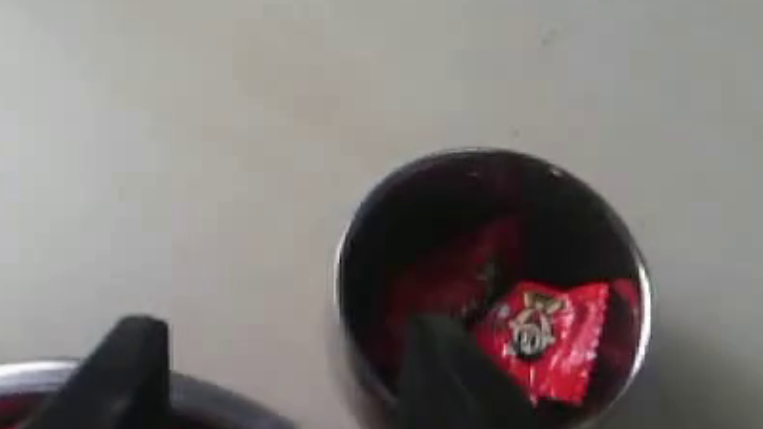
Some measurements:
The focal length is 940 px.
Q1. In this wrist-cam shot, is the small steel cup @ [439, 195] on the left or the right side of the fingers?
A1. right

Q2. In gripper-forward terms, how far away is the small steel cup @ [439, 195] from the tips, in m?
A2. 0.100m

